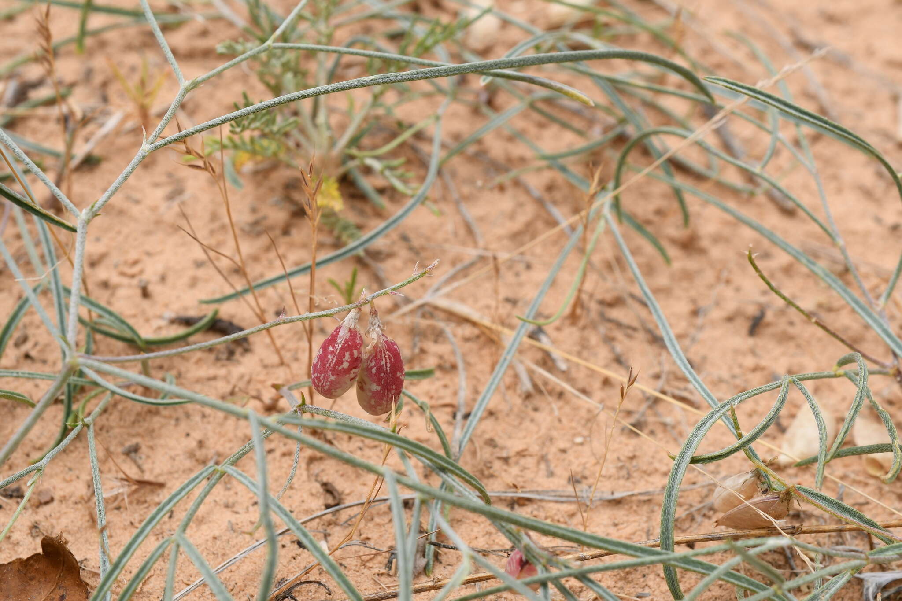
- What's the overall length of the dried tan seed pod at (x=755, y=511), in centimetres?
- 1.9 cm
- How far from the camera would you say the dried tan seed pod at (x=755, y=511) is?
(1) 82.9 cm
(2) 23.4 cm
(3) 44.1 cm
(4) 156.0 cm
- (2) 23.4 cm
